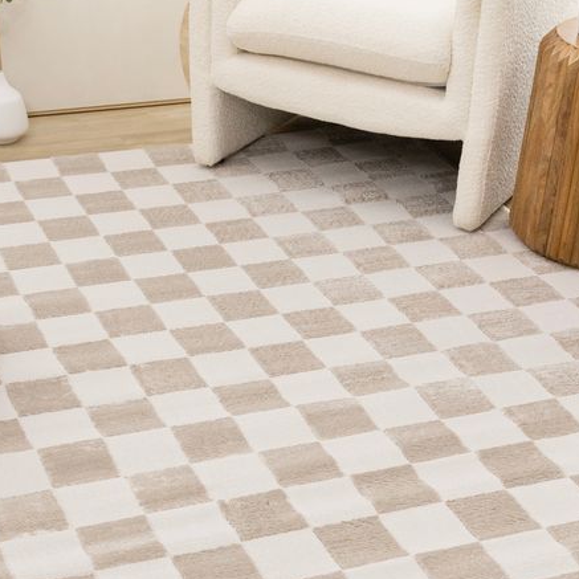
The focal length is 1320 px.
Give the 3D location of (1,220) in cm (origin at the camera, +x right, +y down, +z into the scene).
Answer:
(-70, -17, 319)

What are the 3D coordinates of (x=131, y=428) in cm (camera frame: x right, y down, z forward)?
(-29, 26, 241)

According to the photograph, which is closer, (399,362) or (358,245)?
(399,362)

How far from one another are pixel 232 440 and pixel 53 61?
1789 millimetres

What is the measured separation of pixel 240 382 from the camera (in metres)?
2.58

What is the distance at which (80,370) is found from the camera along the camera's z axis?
259cm

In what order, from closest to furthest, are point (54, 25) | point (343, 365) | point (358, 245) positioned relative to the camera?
point (343, 365)
point (358, 245)
point (54, 25)

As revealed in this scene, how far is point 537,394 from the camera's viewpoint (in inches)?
102

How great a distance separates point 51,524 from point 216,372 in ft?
1.83

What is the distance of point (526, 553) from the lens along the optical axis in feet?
7.07

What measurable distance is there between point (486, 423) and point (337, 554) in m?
0.50

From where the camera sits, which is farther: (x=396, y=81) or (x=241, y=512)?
(x=396, y=81)

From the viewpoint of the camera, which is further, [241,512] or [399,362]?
[399,362]

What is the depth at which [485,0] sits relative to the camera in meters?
2.97

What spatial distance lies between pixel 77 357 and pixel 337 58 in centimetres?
105

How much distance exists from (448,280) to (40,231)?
3.20 ft

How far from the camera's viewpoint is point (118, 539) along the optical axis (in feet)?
6.99

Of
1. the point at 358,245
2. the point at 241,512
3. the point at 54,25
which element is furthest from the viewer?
the point at 54,25

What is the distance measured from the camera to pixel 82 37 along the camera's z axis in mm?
3812

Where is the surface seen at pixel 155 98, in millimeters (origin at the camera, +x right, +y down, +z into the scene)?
(-403, -575, 3965)

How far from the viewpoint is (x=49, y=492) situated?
7.33 feet

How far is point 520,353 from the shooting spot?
274 cm

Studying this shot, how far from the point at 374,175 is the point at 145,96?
32.4 inches
